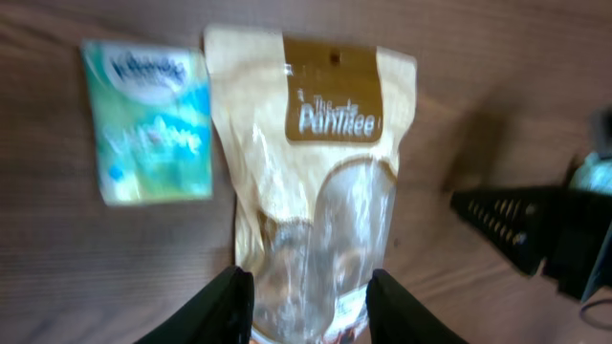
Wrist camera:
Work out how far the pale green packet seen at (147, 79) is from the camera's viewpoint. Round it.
14 cm
